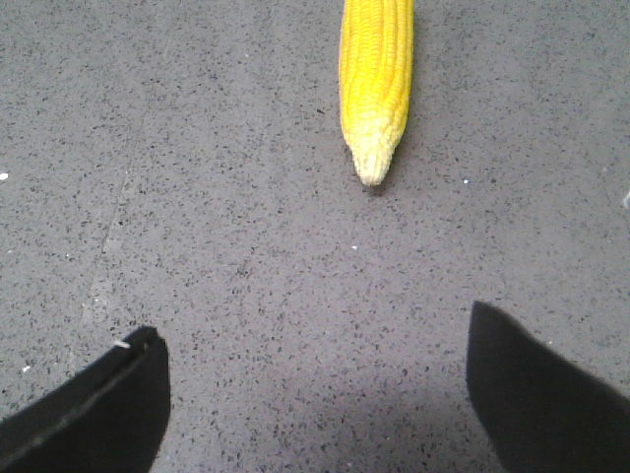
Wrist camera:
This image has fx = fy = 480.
Operator: Is the surface at (449, 209) out past 50 cm from the camera? Return a boolean.
Robot: False
Operator: Is the surface at (94, 18) out past 25 cm from the camera? Return a boolean.
Robot: True
Operator: Is the surface at (245, 325) out past 10 cm from the camera? Return a boolean.
Robot: True
Operator: Is the surface at (188, 109) out past 20 cm from the camera? Return a boolean.
Robot: True
Operator: Is the surface at (269, 319) out past 13 cm from the camera? Return a boolean.
Robot: True
Operator: Is the surface at (292, 412) out past 50 cm from the camera? Return a boolean.
Robot: False
Operator: What's the distance from my viewpoint to the surface at (468, 55)?
Robot: Approximately 37.6 cm.
Operator: How far is the surface at (94, 18) located from the surface at (269, 319)?
Robot: Approximately 30.3 cm.
